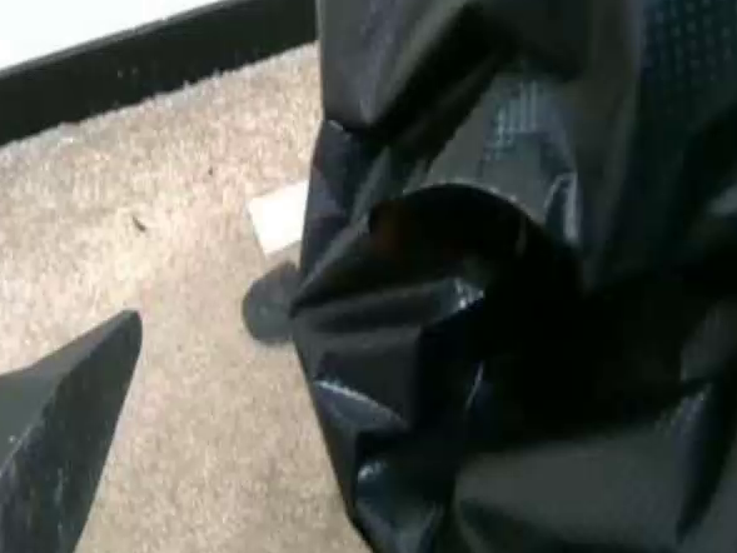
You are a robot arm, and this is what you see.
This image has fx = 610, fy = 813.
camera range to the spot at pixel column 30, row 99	55.8 cm.
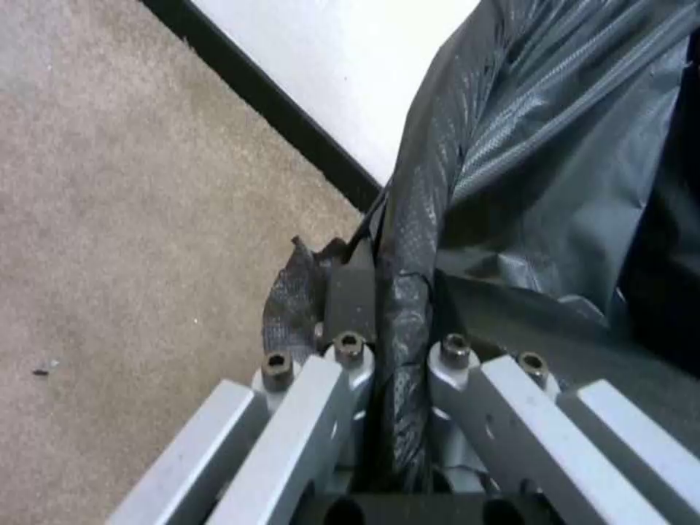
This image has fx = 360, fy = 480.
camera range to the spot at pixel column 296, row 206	55.4 cm.
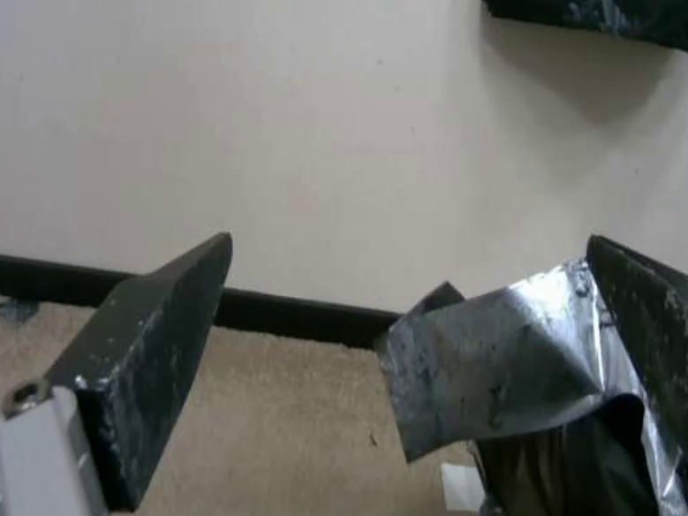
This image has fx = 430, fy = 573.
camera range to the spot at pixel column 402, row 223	62.8 cm.
